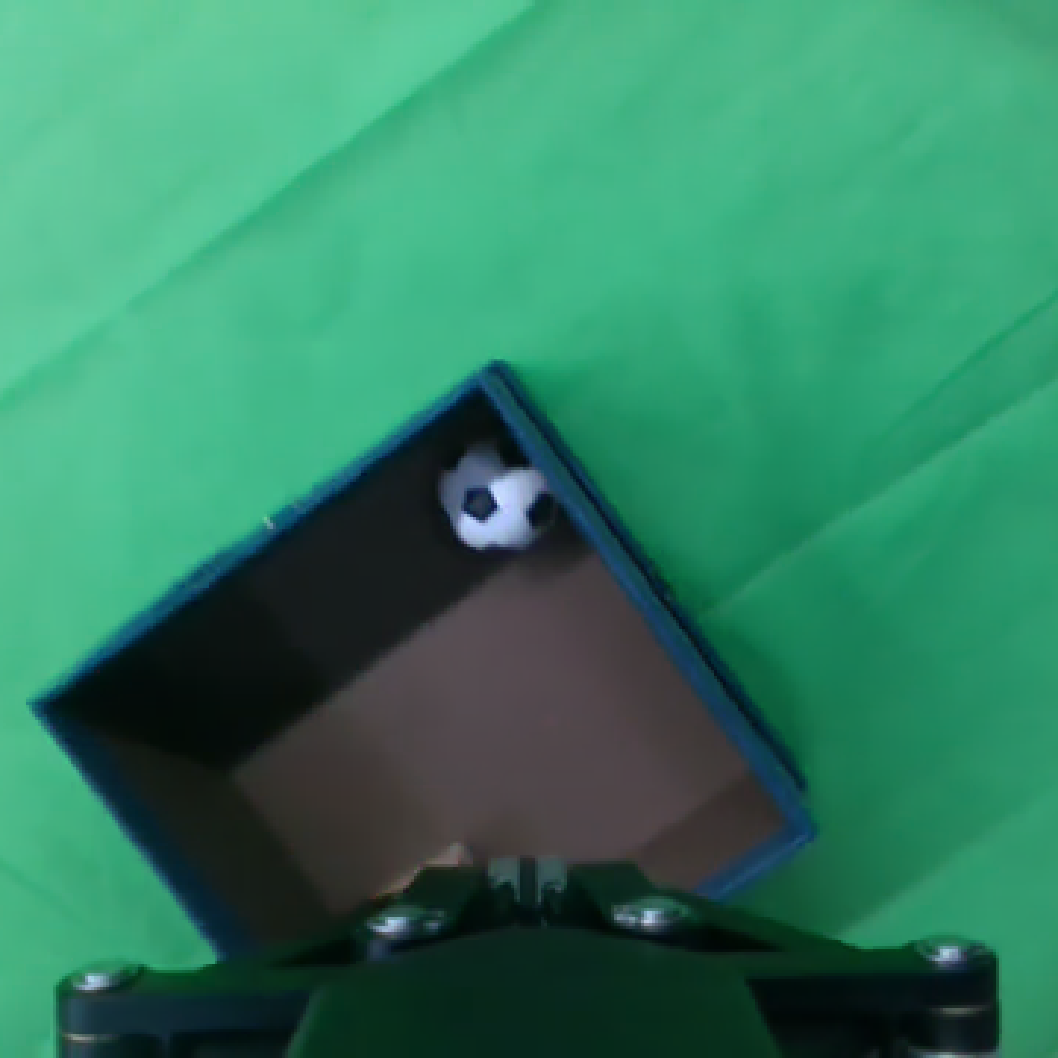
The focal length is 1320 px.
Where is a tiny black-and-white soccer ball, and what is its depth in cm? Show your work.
Position in the image: (495, 498)
Edges: (459, 464), (533, 539)
Apparent size = √((533 − 459)² + (539 − 464)²) = 105 px
Real size ≈ 3.0 cm
Depth = focal length × real size / apparent size = 1320 × 3.0 / 105 = 37.7 cm
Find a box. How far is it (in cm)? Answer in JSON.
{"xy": [389, 695], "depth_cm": 41.1}
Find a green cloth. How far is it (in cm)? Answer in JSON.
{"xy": [971, 289], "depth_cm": 39.5}
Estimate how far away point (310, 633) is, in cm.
41.0
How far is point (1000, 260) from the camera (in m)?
0.394
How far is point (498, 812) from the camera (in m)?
0.413
